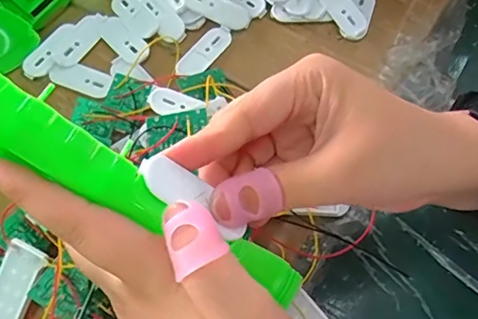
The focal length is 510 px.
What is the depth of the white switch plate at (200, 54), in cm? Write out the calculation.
Edge pixels: (227, 28), (180, 76)
Actual span ≈ 4.7 cm
Apparent span = √((227 − 180)² + (76 − 28)²) = 67 px
Depth = focal length × actual span / apparent span = 510 × 4.7 / 67 = 35.8 cm
